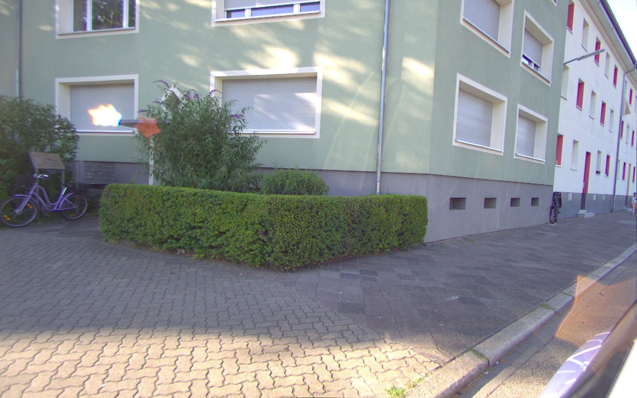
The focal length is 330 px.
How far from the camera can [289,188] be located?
245 inches

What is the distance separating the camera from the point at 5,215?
266 inches

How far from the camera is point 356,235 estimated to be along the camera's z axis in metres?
5.86

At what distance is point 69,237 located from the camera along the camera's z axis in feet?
20.2

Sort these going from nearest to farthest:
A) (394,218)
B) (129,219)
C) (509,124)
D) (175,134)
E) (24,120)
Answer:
(129,219) → (175,134) → (394,218) → (24,120) → (509,124)

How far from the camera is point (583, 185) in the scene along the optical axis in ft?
58.4

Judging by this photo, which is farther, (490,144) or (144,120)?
(490,144)

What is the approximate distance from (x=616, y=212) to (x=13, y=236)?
29125 mm

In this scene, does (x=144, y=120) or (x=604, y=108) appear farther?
(x=604, y=108)

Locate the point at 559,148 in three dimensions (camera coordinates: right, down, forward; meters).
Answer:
(10.15, -1.87, 13.65)

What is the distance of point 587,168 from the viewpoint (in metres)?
19.1

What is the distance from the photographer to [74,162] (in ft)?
27.5

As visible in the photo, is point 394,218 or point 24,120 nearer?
point 394,218

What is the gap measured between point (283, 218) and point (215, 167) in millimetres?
2331

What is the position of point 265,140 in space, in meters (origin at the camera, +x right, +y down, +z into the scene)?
(-1.09, -1.18, 7.34)

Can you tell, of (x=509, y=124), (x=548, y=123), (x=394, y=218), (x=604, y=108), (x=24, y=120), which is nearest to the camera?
(x=394, y=218)

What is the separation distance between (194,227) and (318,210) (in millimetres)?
2010

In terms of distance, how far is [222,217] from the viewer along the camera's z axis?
4950 millimetres

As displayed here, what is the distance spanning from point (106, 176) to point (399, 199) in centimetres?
771

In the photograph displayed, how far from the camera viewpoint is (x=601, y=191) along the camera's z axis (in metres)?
20.9

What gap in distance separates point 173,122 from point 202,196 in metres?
1.82

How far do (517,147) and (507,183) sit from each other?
121cm

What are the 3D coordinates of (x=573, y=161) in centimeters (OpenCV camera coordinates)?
(1361, -173, 1728)
